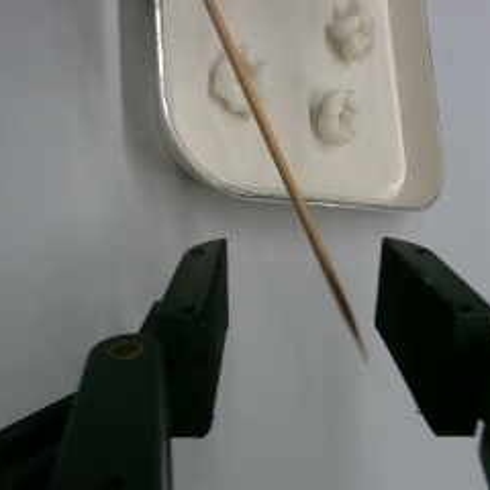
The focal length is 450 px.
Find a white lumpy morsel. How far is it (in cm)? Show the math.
Location: (339, 111)
Endpoints: (338, 90), (338, 143)
Size in pixels = 143 − 90 = 53 px
Physical size ≈ 2.2 cm
Distance = focal length × physical size / size in pixels = 450 × 2.2 / 53 = 18.7 cm
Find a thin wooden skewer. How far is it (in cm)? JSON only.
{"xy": [237, 62], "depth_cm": 15.7}
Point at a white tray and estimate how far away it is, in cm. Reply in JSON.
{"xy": [378, 172], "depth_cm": 21.3}
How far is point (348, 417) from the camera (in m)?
0.183
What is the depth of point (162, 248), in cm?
14.3
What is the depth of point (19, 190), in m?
0.119
